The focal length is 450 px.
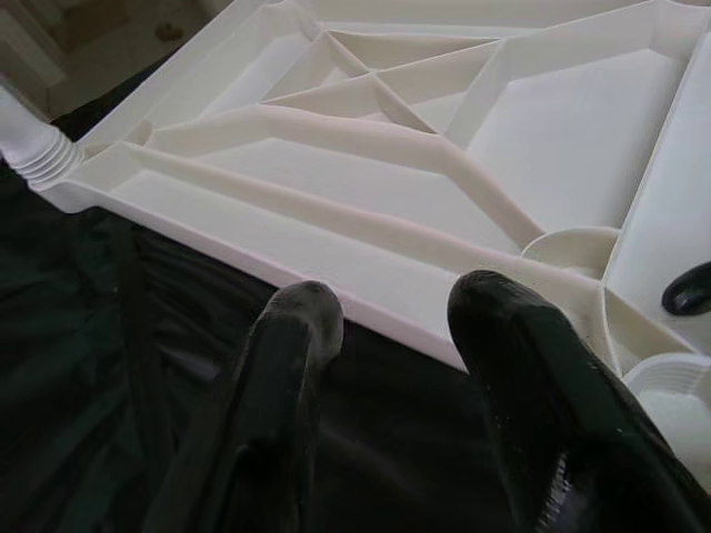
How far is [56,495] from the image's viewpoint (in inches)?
8.85

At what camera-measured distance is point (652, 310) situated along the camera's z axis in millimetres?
136

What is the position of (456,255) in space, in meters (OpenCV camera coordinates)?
(0.036, -0.004, 0.170)

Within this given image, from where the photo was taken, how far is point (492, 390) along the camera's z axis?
7.9 cm

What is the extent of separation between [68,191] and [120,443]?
0.582ft

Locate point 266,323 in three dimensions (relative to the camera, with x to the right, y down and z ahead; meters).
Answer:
(-0.015, 0.010, 0.075)

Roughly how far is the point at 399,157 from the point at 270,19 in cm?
20.5

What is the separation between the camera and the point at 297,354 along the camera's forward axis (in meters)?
0.067

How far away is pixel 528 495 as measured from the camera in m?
0.068

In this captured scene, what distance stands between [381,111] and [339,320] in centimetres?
18.7

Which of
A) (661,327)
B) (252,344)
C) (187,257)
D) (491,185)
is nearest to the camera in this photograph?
(252,344)

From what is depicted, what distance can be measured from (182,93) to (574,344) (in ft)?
1.078

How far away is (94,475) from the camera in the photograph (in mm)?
224

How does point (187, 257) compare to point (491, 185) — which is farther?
point (187, 257)

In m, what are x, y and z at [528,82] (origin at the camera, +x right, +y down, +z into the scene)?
(0.086, -0.094, 0.231)

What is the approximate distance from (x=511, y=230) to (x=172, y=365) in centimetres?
18.3

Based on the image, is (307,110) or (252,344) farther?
(307,110)

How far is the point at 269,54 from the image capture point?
34.6 centimetres

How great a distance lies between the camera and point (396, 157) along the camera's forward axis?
22.8 centimetres

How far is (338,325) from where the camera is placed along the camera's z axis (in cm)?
9.7

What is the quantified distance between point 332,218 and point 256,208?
58mm

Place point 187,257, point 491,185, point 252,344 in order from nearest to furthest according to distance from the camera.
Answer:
point 252,344 → point 491,185 → point 187,257

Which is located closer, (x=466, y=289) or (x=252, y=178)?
(x=466, y=289)
